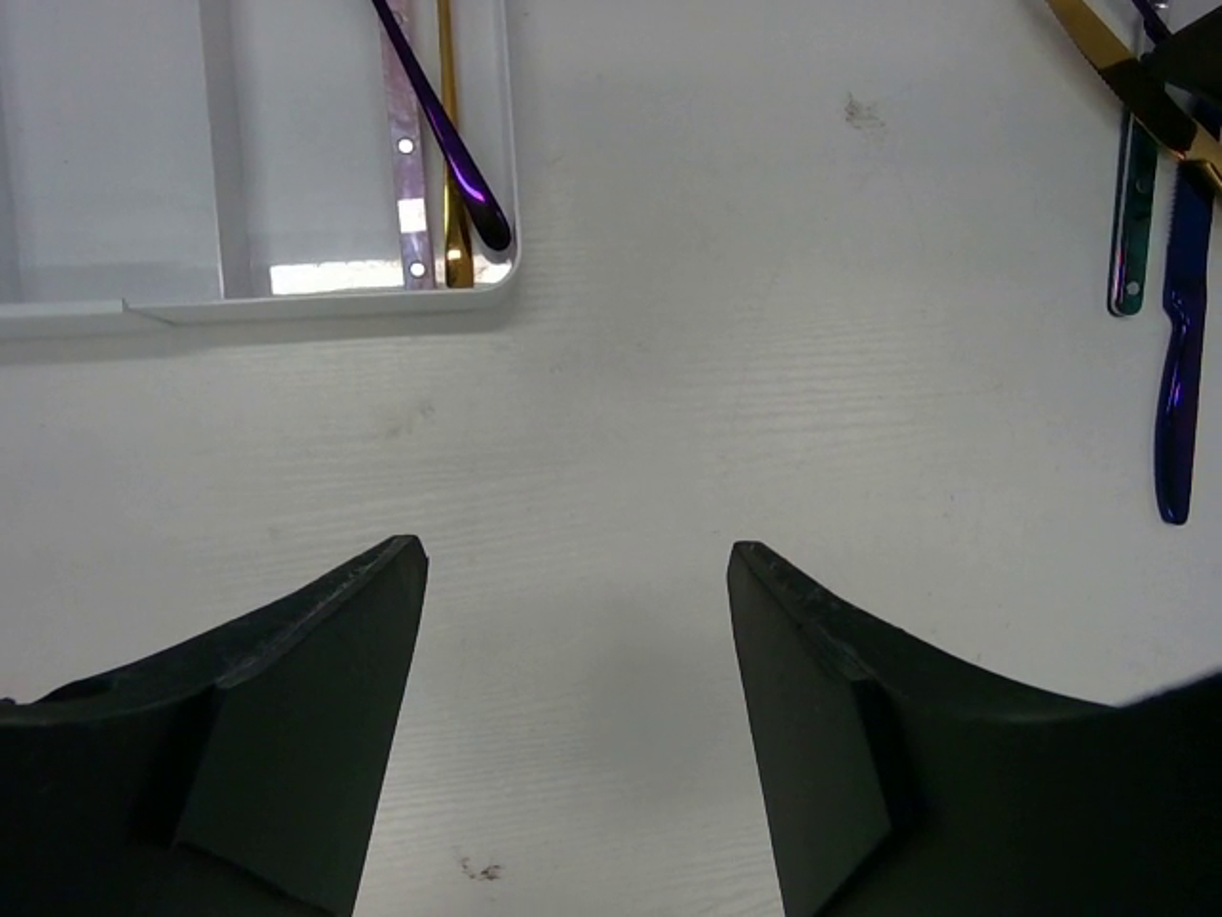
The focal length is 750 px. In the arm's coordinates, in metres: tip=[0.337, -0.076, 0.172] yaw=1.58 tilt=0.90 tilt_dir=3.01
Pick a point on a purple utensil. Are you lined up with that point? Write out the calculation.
Purple utensil: at (434, 115)
Spot straight below the gripper: (525, 515)
Gap right in the picture: about -0.037 m
Gap up in the picture: about 0.150 m
Picture right, in the arm's axes = (cos(yaw), sin(yaw)) = (cos(1.58), sin(1.58)) = (-0.009, 1.000)
Picture up, in the arm's axes = (-sin(yaw), cos(yaw)) = (-1.000, -0.009)
Move = gap right * picture right + gap up * picture up = -0.037 * (-0.009, 1.000) + 0.150 * (-1.000, -0.009) = (-0.150, -0.038) m
Goal = tip + move = (0.337, -0.076) + (-0.150, -0.038) = (0.187, -0.114) m
Distance to move = sqrt((-0.150)^2 + (-0.038)^2) = 0.155 m
Lined up (within 0.02 m)? 0.155 >= 0.02, so no
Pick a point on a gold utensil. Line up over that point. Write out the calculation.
Gold utensil: at (457, 245)
Spot straight below the gripper: (525, 515)
Gap right in the picture: about -0.027 m
Gap up in the picture: about 0.104 m
Picture right, in the arm's axes = (cos(yaw), sin(yaw)) = (cos(1.58), sin(1.58)) = (-0.009, 1.000)
Picture up, in the arm's axes = (-sin(yaw), cos(yaw)) = (-1.000, -0.009)
Move = gap right * picture right + gap up * picture up = -0.027 * (-0.009, 1.000) + 0.104 * (-1.000, -0.009) = (-0.104, -0.028) m
Goal = tip + move = (0.337, -0.076) + (-0.104, -0.028) = (0.233, -0.104) m
Distance to move = sqrt((-0.104)^2 + (-0.028)^2) = 0.108 m
Lined up to begin with (within 0.02 m)? 0.108 >= 0.02, so no
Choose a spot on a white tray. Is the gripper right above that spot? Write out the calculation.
White tray: at (323, 302)
Spot straight below the gripper: (525, 515)
Gap right in the picture: about -0.075 m
Gap up in the picture: about 0.079 m
Picture right, in the arm's axes = (cos(yaw), sin(yaw)) = (cos(1.58), sin(1.58)) = (-0.009, 1.000)
Picture up, in the arm's axes = (-sin(yaw), cos(yaw)) = (-1.000, -0.009)
Move = gap right * picture right + gap up * picture up = -0.075 * (-0.009, 1.000) + 0.079 * (-1.000, -0.009) = (-0.078, -0.076) m
Goal = tip + move = (0.337, -0.076) + (-0.078, -0.076) = (0.259, -0.152) m
Distance to move = sqrt((-0.078)^2 + (-0.076)^2) = 0.109 m
Lined up (within 0.02 m)? 0.109 >= 0.02, so no
